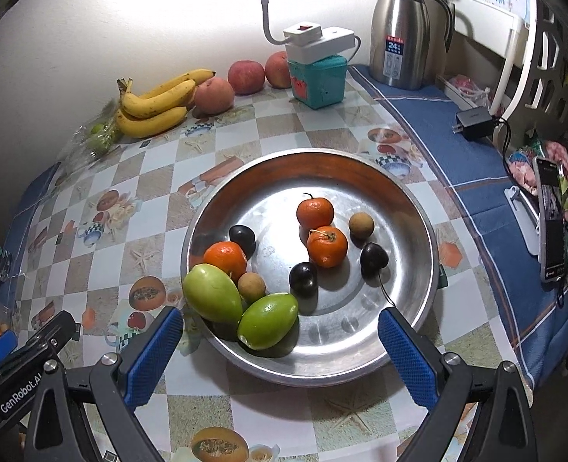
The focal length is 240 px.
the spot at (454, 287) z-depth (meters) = 0.194
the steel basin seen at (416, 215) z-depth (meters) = 0.209
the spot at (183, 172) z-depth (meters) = 0.317
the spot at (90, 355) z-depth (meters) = 0.188
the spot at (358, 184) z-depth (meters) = 0.255
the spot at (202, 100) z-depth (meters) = 0.356
